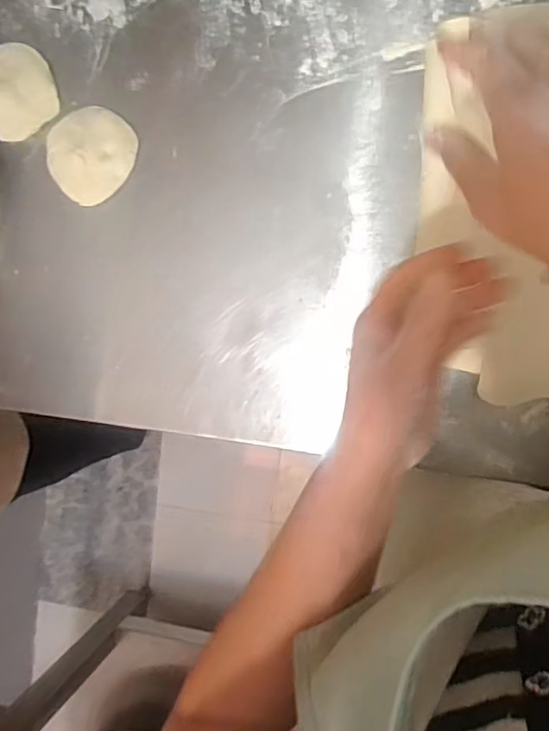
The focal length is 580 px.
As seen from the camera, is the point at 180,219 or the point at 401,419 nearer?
the point at 401,419

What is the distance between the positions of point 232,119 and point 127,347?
0.241 m

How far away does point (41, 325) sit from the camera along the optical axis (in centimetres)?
61.6

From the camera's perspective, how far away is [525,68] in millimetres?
242

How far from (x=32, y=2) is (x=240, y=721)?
2.077 feet

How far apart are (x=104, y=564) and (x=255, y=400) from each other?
44.98 inches

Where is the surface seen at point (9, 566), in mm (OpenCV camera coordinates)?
(-729, 549, 1756)

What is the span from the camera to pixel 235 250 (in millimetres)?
540

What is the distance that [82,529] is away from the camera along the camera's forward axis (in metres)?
1.562

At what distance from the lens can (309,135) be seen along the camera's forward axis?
0.512 m

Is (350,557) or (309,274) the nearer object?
(350,557)

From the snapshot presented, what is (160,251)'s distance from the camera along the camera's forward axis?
1.839 ft

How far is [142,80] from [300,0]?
0.166 m

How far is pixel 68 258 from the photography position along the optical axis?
593 mm

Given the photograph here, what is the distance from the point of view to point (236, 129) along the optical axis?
1.711ft

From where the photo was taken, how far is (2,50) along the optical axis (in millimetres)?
567

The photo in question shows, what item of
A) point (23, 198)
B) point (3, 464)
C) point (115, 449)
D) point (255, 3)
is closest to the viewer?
point (255, 3)

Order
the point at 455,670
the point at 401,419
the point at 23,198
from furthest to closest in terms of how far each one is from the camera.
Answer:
the point at 23,198 > the point at 401,419 > the point at 455,670

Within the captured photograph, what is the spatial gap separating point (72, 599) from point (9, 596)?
0.330 metres

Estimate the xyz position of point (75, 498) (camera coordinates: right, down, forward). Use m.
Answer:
(-0.485, 0.319, 1.529)

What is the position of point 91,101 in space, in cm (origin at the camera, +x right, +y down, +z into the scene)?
(-17.4, -25.9, 55.6)

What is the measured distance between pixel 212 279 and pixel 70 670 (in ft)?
3.178

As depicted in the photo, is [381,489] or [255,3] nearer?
[381,489]
